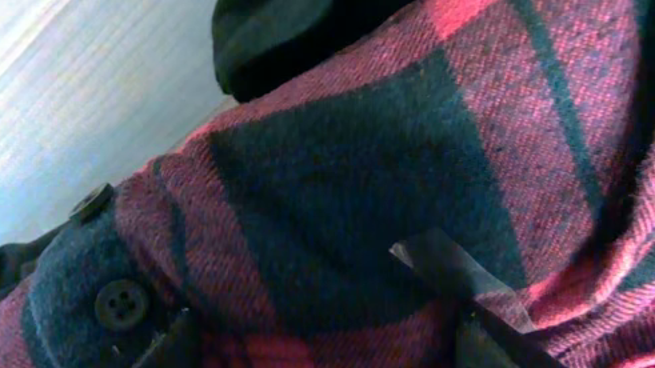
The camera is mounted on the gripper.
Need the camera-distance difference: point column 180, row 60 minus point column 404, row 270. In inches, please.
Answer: approximately 3.6 inches
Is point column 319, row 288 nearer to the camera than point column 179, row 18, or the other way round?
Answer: point column 319, row 288
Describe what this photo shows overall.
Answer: A close-up, slightly blurry view shows rumpled red and dark checked fabric with buttons on it, filling most of the frame. A pale surface shows at the upper left, and dark fabric lies along the top. A thin translucent strip and dark shapes appear near the bottom edge.
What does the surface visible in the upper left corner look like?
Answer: Pale grey, with a wood-like grain
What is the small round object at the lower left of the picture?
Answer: A dark four-hole button
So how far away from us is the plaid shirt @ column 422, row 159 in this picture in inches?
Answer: approximately 3.2 inches
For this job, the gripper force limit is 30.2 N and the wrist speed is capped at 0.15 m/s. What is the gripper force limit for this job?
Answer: The gripper force limit is 30.2 N.
